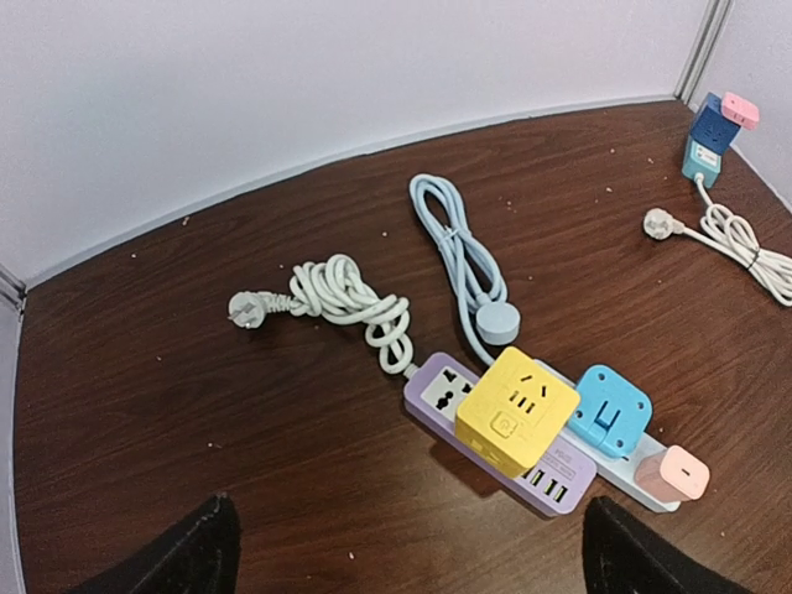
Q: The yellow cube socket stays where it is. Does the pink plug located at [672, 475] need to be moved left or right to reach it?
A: Left.
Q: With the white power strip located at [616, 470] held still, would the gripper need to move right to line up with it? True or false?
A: True.
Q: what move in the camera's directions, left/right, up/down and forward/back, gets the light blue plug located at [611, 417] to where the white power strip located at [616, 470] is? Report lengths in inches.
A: 0.3in to the right / 1.7in down / 0.2in back.
